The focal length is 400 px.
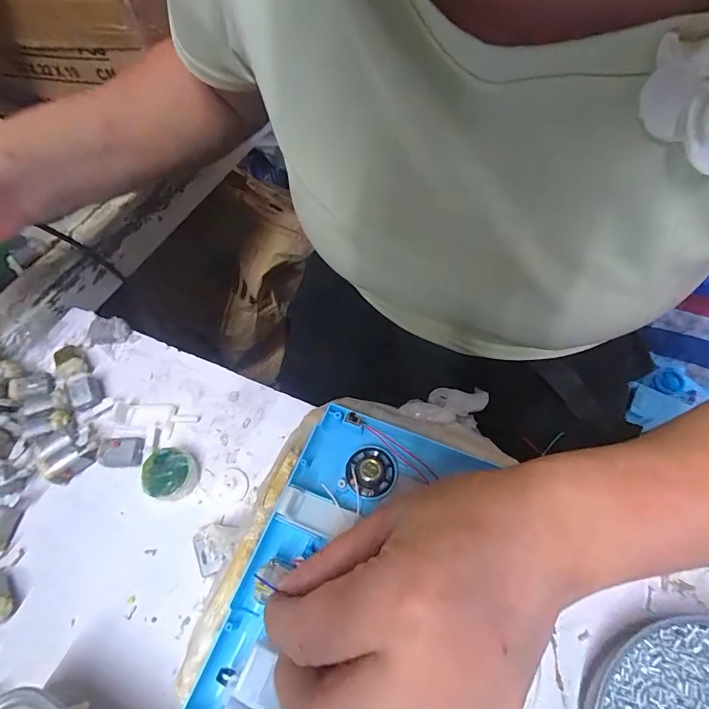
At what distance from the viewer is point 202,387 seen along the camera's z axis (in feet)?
1.023

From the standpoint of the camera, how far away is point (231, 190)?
0.622m

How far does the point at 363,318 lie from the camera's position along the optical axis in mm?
381

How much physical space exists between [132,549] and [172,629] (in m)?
0.054

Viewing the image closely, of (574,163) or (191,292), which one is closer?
(574,163)

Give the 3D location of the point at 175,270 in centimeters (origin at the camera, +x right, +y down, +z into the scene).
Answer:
(-25.4, -12.0, 57.3)

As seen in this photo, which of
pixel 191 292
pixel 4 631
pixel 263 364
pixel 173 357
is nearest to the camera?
pixel 4 631

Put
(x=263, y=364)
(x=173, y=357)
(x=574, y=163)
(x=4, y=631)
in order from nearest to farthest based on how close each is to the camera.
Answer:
(x=574, y=163) → (x=4, y=631) → (x=173, y=357) → (x=263, y=364)

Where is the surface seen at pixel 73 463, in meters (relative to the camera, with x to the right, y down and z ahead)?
(-0.191, 0.074, 0.274)

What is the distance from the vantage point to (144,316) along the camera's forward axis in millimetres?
538

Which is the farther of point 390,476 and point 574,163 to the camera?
point 390,476

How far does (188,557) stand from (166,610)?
2.9 cm

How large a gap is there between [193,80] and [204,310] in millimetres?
360

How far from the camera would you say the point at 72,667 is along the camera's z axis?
0.742 ft

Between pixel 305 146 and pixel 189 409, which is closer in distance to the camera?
pixel 305 146

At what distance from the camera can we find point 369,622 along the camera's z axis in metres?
0.124

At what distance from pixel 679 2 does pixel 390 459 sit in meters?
0.228

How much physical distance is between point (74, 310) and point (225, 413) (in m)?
0.181

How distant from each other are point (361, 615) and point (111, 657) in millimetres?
196

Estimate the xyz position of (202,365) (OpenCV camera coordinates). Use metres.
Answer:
(-0.122, 0.009, 0.324)

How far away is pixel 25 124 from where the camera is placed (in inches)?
10.16

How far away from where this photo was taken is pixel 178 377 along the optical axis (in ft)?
1.044

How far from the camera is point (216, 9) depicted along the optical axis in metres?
0.243
